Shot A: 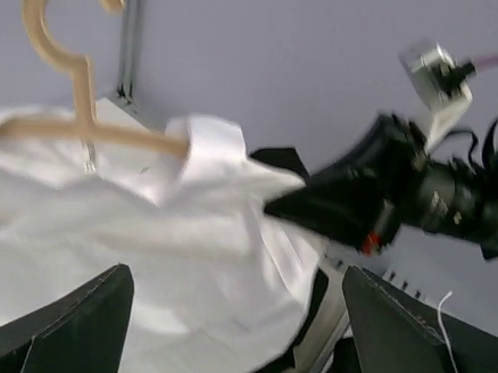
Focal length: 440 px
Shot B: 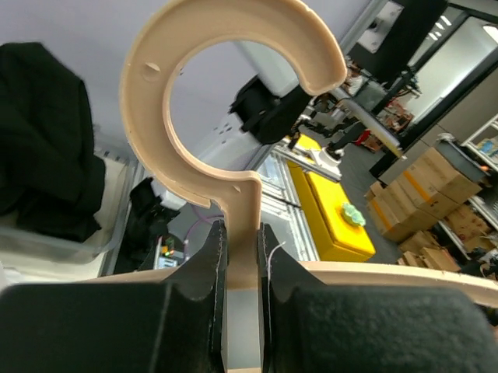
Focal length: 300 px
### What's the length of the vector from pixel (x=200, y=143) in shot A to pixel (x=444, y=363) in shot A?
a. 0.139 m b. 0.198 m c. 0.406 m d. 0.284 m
d

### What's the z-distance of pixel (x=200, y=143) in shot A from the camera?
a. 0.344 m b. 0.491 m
a

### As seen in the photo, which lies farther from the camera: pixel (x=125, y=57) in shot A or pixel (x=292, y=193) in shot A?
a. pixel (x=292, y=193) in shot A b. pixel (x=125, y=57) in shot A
b

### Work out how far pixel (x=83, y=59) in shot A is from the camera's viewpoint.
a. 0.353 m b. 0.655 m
a

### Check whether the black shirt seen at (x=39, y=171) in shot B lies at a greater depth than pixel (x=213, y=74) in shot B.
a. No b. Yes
a

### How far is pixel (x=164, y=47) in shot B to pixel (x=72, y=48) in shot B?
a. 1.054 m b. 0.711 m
b

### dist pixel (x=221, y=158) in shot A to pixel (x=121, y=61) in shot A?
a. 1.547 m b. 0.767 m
b

